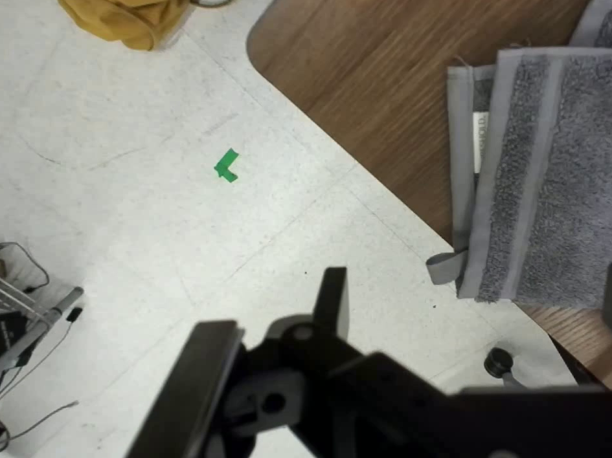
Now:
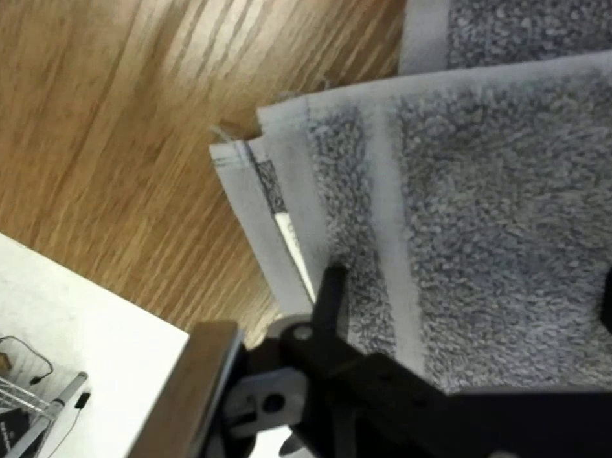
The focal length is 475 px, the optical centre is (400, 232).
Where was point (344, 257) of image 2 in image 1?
[511, 141]
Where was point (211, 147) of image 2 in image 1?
[450, 67]
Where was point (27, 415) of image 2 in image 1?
[25, 319]
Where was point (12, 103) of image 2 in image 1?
[339, 21]
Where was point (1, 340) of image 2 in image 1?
[2, 246]
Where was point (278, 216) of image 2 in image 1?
[475, 114]
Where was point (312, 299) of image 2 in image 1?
[475, 168]
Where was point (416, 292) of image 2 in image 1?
[542, 170]
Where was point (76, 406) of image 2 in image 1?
[68, 319]
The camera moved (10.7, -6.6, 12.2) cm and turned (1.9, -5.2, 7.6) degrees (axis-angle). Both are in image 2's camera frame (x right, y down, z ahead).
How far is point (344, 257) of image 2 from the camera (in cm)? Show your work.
In image 1: (511, 141)
Lens distortion: small
With the camera's turn undone = (511, 141) rotated by (-1.9, 5.2, -7.6) degrees = (544, 138)
Shift in x = 544 - 344 = 200 px
Pixels from centre = 544 - 400 = 144 px
Depth = (focal length · move right - pixels from centre · move ahead) / shift = (475 · 10.7 - 144 · 12.2) / 200 = (5082.5 - 1756.8) / 200 = 3325.7 / 200 = 16.6 cm
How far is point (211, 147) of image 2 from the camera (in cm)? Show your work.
In image 1: (450, 67)
Lens distortion: small
With the camera's turn undone = (450, 67) rotated by (-1.9, 5.2, -7.6) degrees = (472, 75)
Shift in x = 472 - 211 = 261 px
Pixels from centre = 472 - 400 = 72 px
Depth = (focal length · move right - pixels from centre · move ahead) / shift = (475 · 10.7 - 72 · 12.2) / 261 = (5082.5 - 878.4) / 261 = 4204.1 / 261 = 16.1 cm
